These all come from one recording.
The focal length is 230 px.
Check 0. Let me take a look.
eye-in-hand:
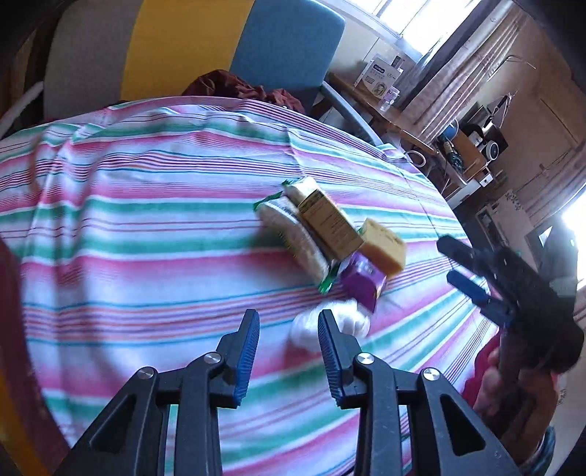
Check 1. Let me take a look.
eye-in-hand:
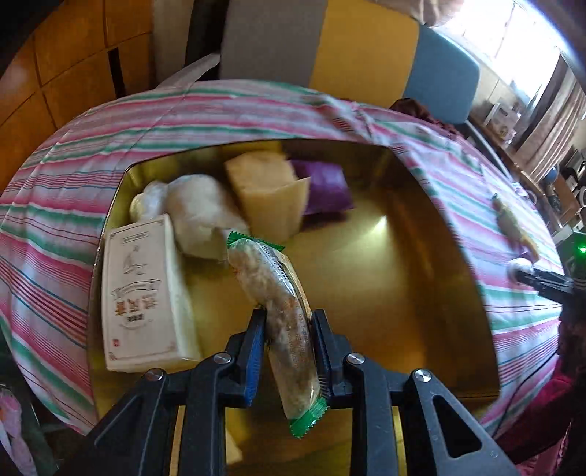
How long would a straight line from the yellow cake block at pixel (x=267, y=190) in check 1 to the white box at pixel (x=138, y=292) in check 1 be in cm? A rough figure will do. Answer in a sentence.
The distance is about 11 centimeters.
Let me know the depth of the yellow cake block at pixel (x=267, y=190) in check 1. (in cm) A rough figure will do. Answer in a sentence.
I'd estimate 15 centimeters.
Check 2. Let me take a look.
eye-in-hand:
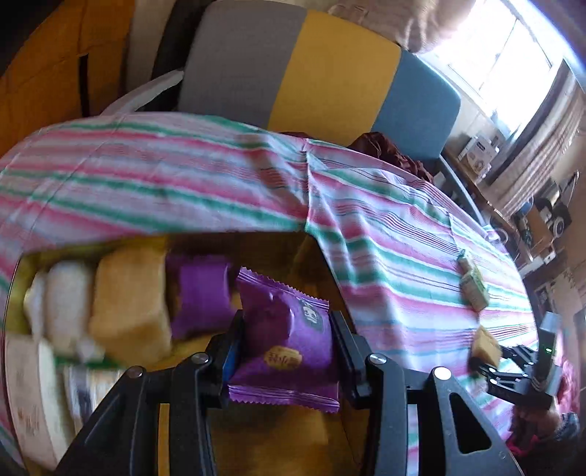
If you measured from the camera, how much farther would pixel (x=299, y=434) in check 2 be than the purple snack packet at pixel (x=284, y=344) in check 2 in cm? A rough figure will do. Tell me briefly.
Roughly 5 centimeters.
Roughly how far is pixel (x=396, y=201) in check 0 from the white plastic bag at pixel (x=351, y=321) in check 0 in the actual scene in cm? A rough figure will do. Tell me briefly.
About 32 centimeters, straight-line.
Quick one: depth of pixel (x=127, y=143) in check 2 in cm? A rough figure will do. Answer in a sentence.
Its depth is about 25 centimeters.
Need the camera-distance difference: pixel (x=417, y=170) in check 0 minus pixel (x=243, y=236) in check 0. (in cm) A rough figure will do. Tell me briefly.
38 centimeters more distance.
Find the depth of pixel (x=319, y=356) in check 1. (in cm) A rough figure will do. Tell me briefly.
Depth: 9 centimeters.
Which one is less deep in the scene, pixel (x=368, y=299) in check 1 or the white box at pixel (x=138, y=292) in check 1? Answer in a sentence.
The white box at pixel (x=138, y=292) in check 1 is closer.
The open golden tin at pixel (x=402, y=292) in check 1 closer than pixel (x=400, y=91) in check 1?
yes
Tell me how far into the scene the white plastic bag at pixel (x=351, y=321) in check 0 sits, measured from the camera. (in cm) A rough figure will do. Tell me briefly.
Around 18 centimeters.
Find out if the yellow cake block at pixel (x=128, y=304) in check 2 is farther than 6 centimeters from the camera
yes
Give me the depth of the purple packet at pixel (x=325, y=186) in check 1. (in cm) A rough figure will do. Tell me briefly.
About 19 centimeters from the camera.
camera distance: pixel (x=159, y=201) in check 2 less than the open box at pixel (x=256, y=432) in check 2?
no
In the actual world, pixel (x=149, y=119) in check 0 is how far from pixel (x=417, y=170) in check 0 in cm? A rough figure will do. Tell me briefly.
Somewhere around 71 centimeters.
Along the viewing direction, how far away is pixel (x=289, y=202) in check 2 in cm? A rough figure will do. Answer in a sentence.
Pixel (x=289, y=202) in check 2 sits about 26 centimeters away.
